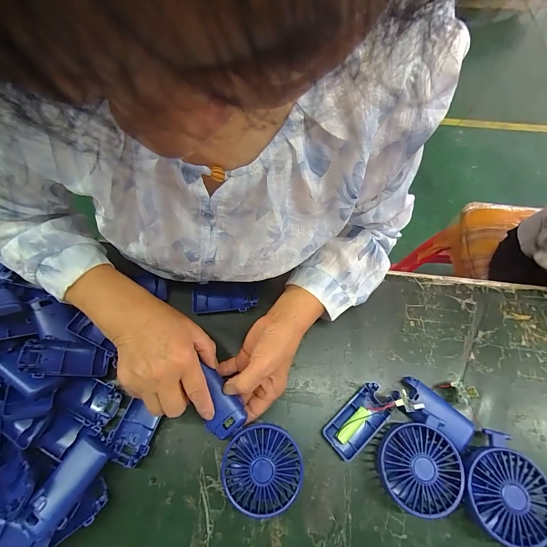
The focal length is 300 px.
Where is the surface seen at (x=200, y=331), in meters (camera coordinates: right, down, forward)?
(-0.085, 0.067, 0.347)

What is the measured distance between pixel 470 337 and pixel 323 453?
259 millimetres

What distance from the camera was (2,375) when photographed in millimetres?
359

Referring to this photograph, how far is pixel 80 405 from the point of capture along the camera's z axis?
392mm

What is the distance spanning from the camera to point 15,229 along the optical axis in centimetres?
31.8

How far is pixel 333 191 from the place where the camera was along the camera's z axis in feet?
0.963

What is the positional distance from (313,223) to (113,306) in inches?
8.95

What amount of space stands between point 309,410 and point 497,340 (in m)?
0.284

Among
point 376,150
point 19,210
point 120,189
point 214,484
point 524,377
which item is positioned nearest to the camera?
point 376,150

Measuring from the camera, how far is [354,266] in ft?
1.302

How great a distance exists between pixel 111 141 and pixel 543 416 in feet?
1.863

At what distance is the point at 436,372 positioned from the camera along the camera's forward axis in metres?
0.407

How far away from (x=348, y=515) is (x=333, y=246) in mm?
317

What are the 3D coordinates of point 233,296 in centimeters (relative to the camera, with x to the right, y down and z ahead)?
(-6.0, 3.5, 45.1)

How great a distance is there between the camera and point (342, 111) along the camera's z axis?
23.4 centimetres

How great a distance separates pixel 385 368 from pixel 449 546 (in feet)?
0.631

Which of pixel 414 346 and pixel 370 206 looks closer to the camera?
pixel 370 206

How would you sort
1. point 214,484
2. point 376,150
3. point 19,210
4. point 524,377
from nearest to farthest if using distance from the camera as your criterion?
1. point 376,150
2. point 19,210
3. point 214,484
4. point 524,377

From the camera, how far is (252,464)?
0.324 m

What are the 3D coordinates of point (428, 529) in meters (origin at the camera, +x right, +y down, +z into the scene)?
(0.173, 0.286, 0.336)

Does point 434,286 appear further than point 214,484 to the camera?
Yes

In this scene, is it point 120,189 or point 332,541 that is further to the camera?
point 332,541

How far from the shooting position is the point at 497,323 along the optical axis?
1.425 feet
